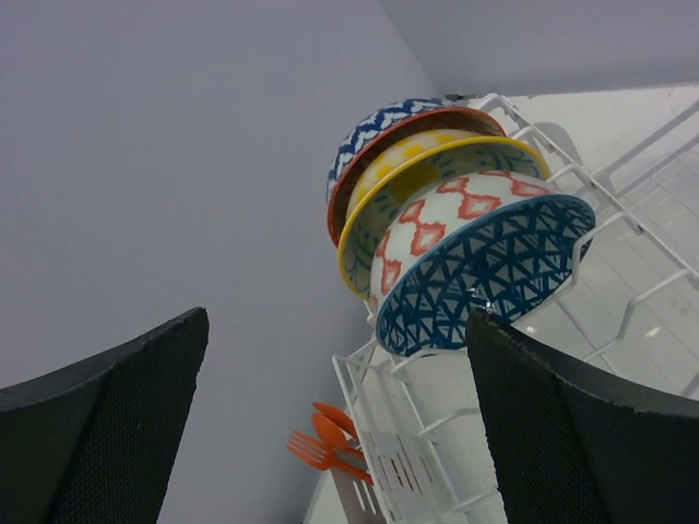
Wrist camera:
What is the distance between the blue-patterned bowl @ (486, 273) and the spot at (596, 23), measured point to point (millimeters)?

I'd say 364 mm.

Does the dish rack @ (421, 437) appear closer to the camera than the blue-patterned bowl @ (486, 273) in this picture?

nope

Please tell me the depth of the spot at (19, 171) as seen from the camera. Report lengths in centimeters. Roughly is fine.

About 31 cm.

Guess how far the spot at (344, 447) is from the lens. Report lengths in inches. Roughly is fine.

I'd estimate 15 in.

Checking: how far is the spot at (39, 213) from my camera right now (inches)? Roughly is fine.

13 in or so.

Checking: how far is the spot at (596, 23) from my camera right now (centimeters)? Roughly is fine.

Roughly 45 cm from the viewpoint.

